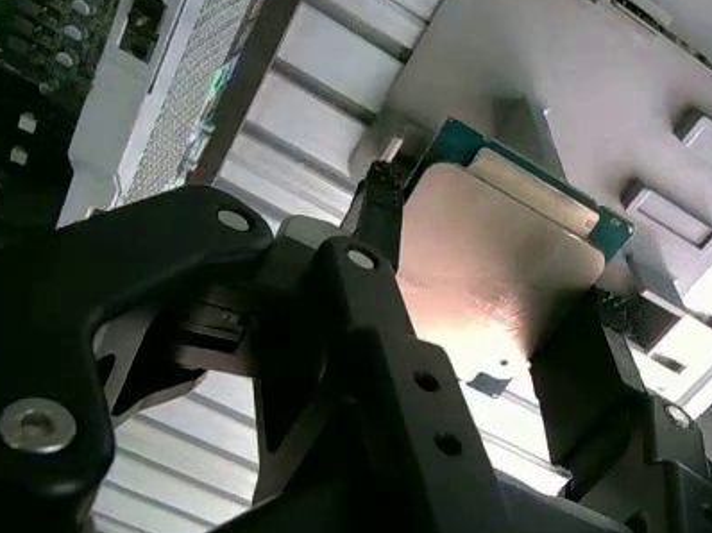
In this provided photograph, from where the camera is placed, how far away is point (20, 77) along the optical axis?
390 mm

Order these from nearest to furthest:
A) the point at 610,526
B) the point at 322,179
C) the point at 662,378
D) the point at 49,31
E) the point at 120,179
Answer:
1. the point at 610,526
2. the point at 120,179
3. the point at 49,31
4. the point at 322,179
5. the point at 662,378

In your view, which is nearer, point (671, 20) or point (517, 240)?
point (517, 240)

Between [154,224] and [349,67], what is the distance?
1.012ft

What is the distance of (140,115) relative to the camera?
238 mm

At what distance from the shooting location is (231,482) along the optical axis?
1.814 feet

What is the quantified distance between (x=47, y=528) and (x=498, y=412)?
1.488 ft

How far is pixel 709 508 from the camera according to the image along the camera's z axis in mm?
87

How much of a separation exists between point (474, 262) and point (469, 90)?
259mm

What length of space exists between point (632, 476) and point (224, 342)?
0.064 m

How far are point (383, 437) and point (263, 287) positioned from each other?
0.116 ft

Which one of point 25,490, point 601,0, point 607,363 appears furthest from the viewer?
point 601,0

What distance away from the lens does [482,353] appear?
15.3 centimetres

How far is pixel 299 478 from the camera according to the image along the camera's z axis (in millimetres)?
92

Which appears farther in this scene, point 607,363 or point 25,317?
point 607,363

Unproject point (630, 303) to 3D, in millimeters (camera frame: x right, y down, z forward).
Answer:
(171, 23, 428)

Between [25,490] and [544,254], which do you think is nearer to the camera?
[25,490]

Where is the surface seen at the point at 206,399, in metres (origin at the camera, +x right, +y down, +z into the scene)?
(-0.106, 0.096, 0.515)

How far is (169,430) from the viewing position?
0.532 metres

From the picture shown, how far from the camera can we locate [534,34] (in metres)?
0.364

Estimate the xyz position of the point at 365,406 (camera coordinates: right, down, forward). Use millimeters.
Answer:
(1, 16, 83)

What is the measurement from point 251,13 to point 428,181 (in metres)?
0.242

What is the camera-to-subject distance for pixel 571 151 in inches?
15.35
